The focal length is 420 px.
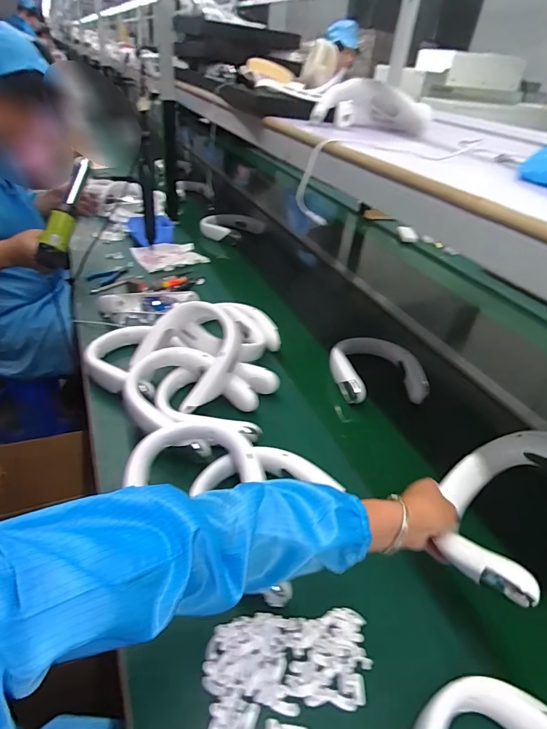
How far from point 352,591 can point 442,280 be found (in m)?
1.58

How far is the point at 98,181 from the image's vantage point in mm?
1421

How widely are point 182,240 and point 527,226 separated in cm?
116.2

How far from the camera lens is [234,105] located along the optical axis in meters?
0.89

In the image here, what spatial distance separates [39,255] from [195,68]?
67.1 cm

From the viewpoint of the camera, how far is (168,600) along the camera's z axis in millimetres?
340

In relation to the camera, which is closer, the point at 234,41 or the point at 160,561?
the point at 160,561

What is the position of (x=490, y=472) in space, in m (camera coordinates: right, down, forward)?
(0.311, 0.155, 0.606)

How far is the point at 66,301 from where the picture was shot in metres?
1.17

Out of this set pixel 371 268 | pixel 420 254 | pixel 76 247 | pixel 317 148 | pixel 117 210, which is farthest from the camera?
pixel 371 268

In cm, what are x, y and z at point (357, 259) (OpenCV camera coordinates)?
(41.3, -51.5, 207.4)

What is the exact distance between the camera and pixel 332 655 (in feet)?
1.59

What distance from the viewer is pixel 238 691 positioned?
0.44 m

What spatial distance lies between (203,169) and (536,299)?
1.54 m

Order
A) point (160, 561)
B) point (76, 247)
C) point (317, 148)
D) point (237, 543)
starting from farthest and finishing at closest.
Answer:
1. point (76, 247)
2. point (317, 148)
3. point (237, 543)
4. point (160, 561)

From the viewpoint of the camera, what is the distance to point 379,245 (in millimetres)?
1959

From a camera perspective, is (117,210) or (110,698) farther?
(117,210)

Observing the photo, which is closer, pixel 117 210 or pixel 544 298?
pixel 117 210

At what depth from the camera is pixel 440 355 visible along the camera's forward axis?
4.012ft

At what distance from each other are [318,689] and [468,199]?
21.29 inches

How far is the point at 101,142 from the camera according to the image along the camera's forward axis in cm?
238.0

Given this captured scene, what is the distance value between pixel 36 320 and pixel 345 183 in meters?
1.44

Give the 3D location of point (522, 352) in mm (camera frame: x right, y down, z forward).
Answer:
(1156, -55, 1964)
